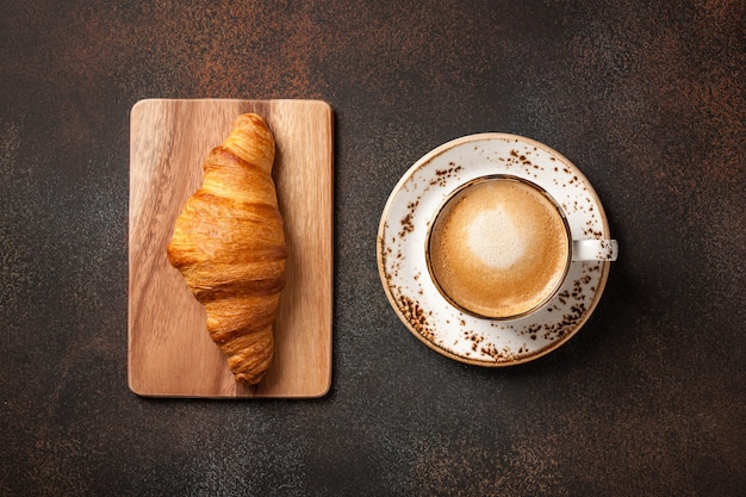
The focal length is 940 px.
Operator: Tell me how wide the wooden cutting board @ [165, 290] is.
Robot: 14.0 cm
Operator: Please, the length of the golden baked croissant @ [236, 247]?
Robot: 17.0 cm
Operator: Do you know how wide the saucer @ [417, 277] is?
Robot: 15.0 cm
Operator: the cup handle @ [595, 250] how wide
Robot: 1.2 cm
